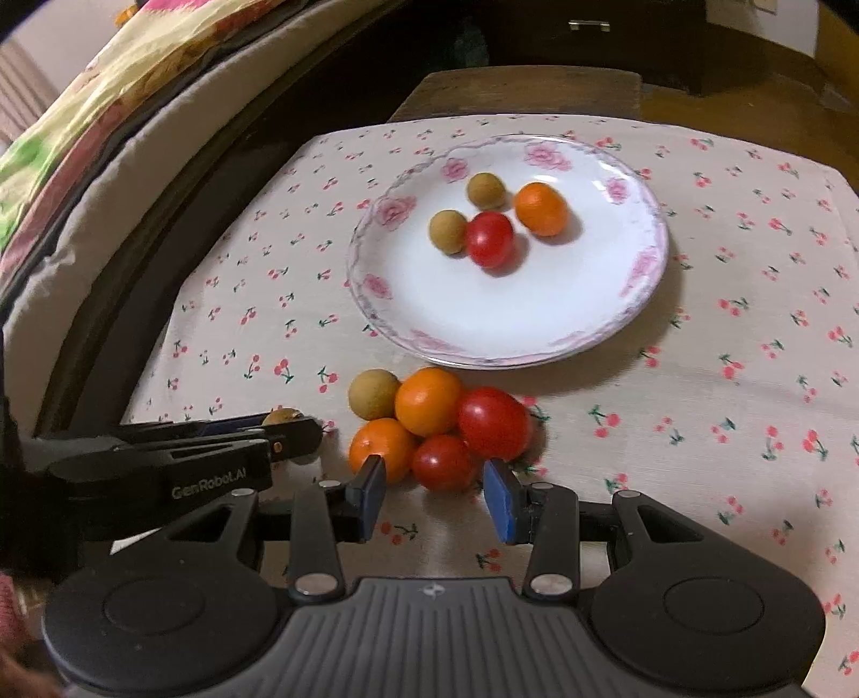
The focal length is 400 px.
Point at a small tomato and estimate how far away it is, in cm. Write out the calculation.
Location: (443, 462)
Opposite edges: (422, 442), (468, 488)
Span in the image = √((468 − 422)² + (488 − 442)²) = 65 px
True span ≈ 3.1 cm
Distance from the camera = focal length × true span ÷ span in the image = 400 × 3.1 ÷ 65 = 19.1 cm
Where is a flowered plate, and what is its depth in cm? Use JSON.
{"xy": [634, 301], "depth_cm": 17.1}
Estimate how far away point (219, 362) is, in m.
0.284
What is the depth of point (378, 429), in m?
0.195
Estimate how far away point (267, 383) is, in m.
0.260
